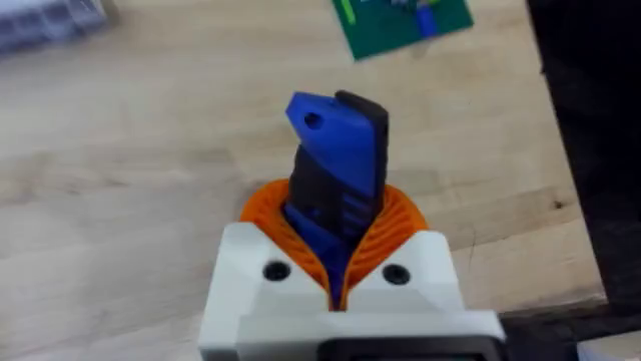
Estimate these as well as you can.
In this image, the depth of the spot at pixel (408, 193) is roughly 41.6cm.
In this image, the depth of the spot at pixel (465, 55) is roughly 45.6cm.
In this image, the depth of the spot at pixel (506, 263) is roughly 42.2cm.
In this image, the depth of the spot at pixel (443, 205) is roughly 42.1cm.
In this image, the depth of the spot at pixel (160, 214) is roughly 36.9cm.
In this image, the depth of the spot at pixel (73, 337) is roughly 33.8cm.
